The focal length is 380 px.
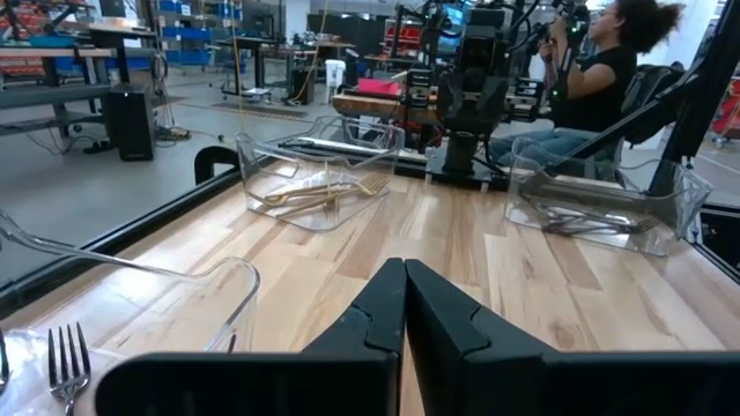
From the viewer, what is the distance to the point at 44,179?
8.934 feet

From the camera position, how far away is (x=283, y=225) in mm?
514

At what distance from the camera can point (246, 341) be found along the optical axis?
0.311 metres

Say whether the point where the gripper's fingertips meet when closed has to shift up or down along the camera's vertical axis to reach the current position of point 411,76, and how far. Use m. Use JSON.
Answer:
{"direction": "up", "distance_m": 0.217}

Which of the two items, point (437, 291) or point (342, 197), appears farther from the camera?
point (342, 197)

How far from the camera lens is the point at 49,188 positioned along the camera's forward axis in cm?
258.5

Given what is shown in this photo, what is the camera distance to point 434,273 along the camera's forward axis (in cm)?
9.4

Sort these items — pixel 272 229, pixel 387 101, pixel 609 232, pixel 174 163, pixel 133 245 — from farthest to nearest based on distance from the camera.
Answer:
pixel 174 163 > pixel 387 101 > pixel 609 232 > pixel 272 229 > pixel 133 245

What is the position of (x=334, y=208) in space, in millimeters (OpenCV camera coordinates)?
(-58, -4, 579)

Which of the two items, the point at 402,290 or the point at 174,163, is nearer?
the point at 402,290

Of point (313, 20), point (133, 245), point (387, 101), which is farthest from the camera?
point (313, 20)

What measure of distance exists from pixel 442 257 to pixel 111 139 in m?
3.681

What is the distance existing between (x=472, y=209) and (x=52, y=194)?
9.859 ft

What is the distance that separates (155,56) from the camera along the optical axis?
161.09 inches

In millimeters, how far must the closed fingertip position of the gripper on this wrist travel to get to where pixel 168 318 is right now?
302

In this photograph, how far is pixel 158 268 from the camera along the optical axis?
39.4 centimetres

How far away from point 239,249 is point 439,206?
1.085 ft

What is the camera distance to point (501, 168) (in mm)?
755

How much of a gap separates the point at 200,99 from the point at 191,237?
17.736 feet

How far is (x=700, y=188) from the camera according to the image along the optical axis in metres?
0.541

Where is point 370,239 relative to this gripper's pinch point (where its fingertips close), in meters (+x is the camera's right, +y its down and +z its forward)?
(-0.013, 0.019, 0.389)

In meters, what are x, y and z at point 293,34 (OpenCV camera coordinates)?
(-1.073, -2.396, 5.042)

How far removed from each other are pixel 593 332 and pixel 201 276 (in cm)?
40.0

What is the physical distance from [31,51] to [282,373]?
4033 mm

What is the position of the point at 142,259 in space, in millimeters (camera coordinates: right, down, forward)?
(-252, 53, 408)

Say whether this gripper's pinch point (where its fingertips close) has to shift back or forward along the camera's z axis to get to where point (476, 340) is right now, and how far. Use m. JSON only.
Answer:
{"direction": "back", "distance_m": 0.049}
